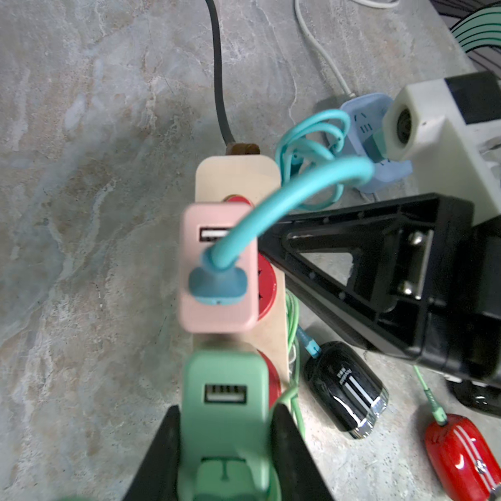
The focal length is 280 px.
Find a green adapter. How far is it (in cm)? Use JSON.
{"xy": [221, 390], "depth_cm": 8.3}
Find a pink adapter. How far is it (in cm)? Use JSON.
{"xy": [217, 317], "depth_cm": 8.7}
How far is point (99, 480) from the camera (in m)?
0.203
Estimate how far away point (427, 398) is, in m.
0.273
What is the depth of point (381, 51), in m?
0.393
